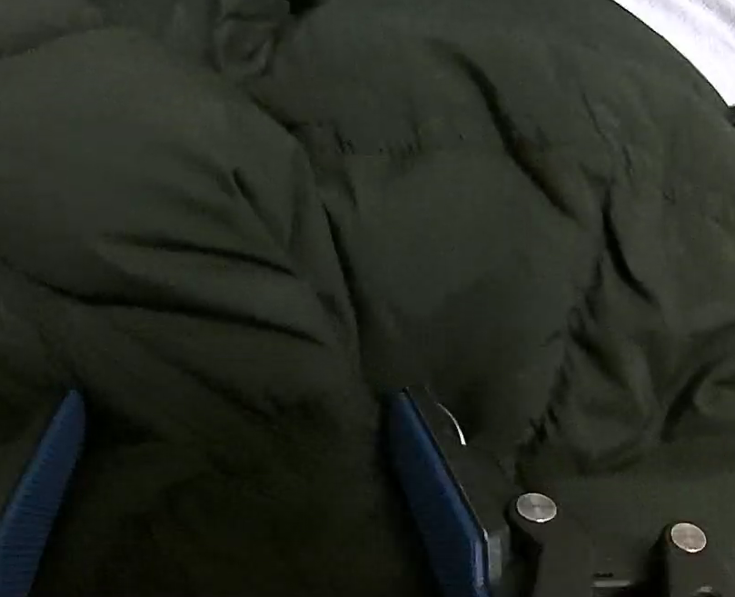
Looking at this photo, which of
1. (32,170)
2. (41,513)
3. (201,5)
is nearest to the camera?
(41,513)

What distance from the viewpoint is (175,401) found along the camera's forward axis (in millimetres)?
107

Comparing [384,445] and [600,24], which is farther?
[600,24]

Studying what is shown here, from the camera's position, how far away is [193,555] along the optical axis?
0.097 meters

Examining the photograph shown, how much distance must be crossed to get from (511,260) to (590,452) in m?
0.044

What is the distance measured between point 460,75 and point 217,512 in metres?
0.120

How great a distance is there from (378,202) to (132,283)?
54 mm

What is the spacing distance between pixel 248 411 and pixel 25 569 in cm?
5.5

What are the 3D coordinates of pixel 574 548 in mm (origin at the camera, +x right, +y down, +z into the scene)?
(32, 37, 74)

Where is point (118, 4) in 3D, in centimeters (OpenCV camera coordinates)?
(-10.2, -12.6, 19.8)

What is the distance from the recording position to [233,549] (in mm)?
99

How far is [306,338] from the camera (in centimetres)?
11.2

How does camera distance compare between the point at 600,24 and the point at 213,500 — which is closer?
the point at 213,500

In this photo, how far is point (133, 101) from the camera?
0.345ft

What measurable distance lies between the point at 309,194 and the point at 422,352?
41mm

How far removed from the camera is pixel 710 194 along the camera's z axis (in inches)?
5.35

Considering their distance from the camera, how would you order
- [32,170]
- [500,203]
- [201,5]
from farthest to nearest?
[201,5] → [500,203] → [32,170]

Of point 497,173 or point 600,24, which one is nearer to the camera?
point 497,173

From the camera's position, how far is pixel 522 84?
13.6cm

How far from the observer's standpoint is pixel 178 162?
0.339 feet

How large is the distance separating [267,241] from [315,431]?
4.0 cm

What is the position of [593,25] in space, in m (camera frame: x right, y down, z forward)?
(0.108, -0.116, 0.218)

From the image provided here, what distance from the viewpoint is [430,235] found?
118 millimetres
